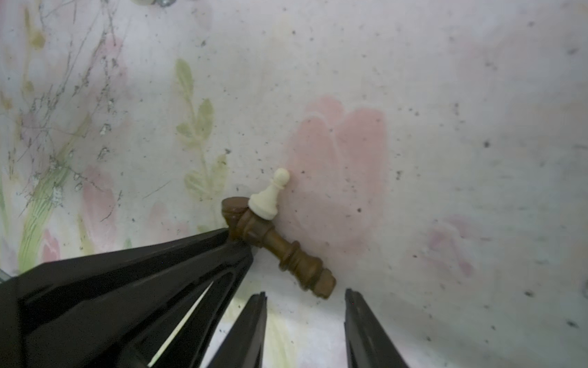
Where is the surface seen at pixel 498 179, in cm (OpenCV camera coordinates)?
(7.5, -0.2, 8.2)

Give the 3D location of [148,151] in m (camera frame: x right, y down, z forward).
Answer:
(-0.106, -0.023, 0.172)

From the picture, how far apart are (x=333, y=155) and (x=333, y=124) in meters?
0.013

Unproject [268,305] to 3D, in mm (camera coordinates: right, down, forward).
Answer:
(-15, 65, 138)

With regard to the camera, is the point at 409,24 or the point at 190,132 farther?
the point at 190,132

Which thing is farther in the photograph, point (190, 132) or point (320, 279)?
point (190, 132)

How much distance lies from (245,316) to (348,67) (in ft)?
0.330

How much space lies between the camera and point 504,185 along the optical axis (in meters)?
0.081

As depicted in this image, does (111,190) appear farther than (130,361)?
Yes

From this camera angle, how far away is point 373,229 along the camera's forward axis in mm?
105

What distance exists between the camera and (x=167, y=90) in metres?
0.155

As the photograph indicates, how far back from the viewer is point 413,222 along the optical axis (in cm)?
9.7

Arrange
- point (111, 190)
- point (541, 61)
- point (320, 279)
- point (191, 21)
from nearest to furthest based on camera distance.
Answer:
point (541, 61), point (320, 279), point (191, 21), point (111, 190)

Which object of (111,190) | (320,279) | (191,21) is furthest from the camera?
(111,190)

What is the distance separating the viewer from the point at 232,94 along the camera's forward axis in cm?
13.1

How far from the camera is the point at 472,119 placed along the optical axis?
83mm

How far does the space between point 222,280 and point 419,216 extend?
9.9cm

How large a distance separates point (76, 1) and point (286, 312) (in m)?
0.279

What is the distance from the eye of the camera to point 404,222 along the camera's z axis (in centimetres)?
9.9

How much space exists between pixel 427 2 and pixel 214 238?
0.456 ft

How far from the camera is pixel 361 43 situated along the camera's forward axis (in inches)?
3.82

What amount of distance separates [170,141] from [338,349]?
15.5 centimetres

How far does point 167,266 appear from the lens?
0.115m
